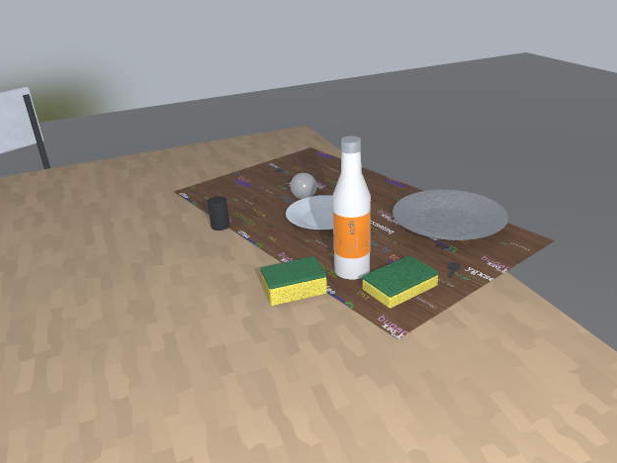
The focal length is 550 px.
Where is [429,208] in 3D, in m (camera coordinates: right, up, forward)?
(0.246, 0.047, 1.106)

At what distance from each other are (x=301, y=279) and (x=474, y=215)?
1.387 feet

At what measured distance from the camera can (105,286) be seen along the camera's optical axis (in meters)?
0.918

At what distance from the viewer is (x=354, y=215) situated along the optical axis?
2.771ft

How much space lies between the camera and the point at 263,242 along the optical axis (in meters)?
1.023

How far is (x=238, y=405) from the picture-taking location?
2.201 ft

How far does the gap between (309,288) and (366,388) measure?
210mm

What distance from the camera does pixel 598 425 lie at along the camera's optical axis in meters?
0.619

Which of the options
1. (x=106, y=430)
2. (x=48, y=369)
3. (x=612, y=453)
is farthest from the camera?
(x=48, y=369)

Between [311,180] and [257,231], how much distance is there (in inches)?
7.04

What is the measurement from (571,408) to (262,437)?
1.193 ft

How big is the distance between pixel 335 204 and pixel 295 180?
31.8 centimetres

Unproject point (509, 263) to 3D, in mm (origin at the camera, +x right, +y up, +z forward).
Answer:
(340, -54, 921)

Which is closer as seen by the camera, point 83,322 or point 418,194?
point 83,322

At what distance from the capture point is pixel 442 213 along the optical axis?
108.6 centimetres

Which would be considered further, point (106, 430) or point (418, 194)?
point (418, 194)

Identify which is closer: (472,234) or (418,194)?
(472,234)

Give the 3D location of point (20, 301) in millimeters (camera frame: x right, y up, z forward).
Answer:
(-472, -114, 891)

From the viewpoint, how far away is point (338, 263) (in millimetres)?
900

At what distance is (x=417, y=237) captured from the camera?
3.321 feet

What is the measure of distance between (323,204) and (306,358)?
0.461 metres

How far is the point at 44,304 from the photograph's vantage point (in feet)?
2.889

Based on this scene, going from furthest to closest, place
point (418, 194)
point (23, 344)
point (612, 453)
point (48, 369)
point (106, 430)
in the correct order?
point (418, 194) > point (23, 344) > point (48, 369) > point (106, 430) > point (612, 453)
